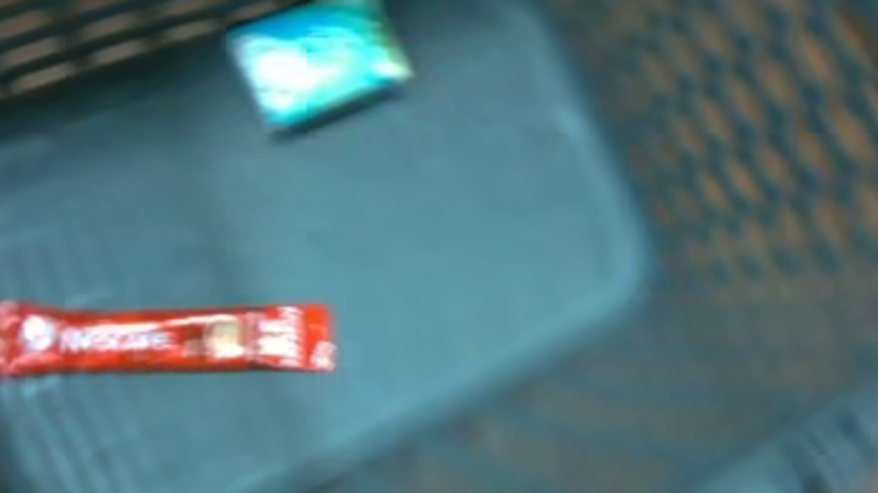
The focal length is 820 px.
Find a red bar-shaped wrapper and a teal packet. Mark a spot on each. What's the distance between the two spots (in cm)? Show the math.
Red bar-shaped wrapper: pixel (157, 338), depth: about 39.7 cm
Teal packet: pixel (315, 56), depth: about 41.9 cm
Gap in the image plane: about 16.0 cm
Depth gap = 41.9 - 39.7 = 2.2 cm
Total distance = sqrt(gap in the image plane^2 + depth gap^2) = sqrt(16.0^2 + 2.2^2) = 16.2 cm
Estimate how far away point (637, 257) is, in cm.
46.9
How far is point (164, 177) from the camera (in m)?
0.415
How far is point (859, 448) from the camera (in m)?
0.208
